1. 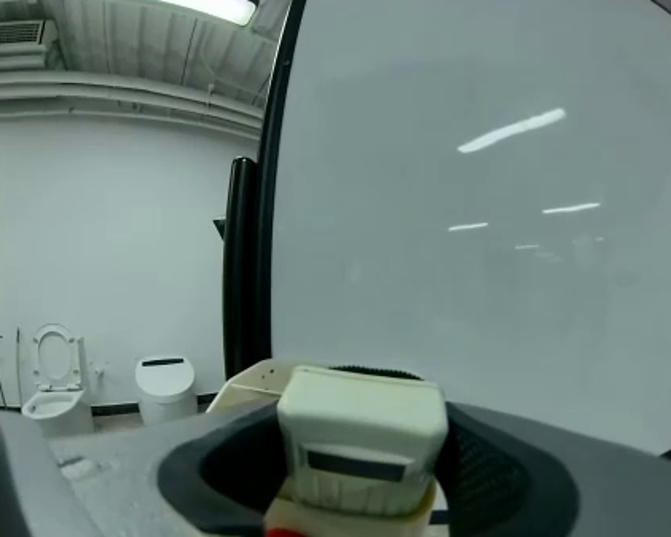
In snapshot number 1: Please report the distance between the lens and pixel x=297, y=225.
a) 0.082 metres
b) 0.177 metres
b) 0.177 metres
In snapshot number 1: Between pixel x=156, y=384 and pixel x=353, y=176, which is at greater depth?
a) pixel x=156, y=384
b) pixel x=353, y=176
a) pixel x=156, y=384
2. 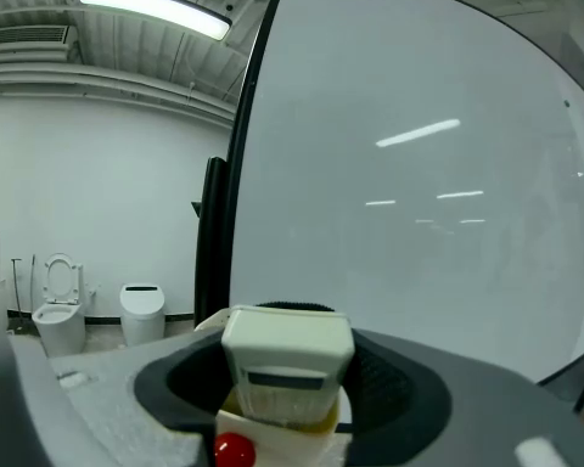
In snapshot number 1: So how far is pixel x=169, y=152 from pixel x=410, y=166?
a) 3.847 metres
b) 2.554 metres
b) 2.554 metres
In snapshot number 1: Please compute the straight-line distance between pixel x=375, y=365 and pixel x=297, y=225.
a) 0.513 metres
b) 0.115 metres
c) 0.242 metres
b) 0.115 metres
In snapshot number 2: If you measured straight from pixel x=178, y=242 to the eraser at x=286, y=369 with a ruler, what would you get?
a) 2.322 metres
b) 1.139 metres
a) 2.322 metres
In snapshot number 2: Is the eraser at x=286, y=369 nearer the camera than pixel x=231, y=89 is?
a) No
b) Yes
b) Yes
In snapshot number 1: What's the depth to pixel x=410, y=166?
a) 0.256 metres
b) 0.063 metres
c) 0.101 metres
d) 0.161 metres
d) 0.161 metres
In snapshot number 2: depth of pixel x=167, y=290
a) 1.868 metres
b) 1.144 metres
a) 1.868 metres
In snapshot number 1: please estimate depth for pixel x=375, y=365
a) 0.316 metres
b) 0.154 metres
b) 0.154 metres
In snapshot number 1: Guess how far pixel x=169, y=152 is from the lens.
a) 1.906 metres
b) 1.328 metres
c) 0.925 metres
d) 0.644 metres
a) 1.906 metres
